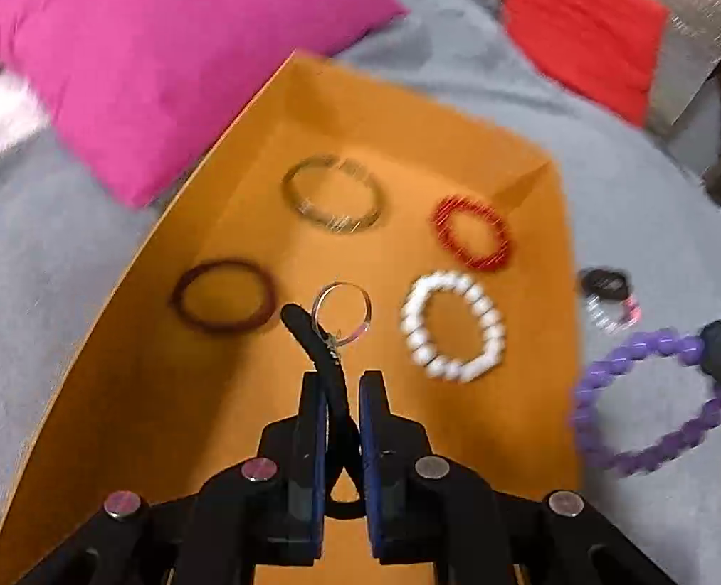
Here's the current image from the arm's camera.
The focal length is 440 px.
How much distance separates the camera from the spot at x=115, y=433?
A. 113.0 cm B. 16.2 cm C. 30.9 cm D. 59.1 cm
B.
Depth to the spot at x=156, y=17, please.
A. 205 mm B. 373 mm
A.
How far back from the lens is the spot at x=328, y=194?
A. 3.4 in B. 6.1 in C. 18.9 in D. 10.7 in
D.
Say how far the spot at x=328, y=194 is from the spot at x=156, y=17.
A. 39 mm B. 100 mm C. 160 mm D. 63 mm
C.
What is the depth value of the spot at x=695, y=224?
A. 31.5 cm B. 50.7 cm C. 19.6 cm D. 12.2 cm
B.
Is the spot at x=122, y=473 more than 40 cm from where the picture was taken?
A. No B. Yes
A.
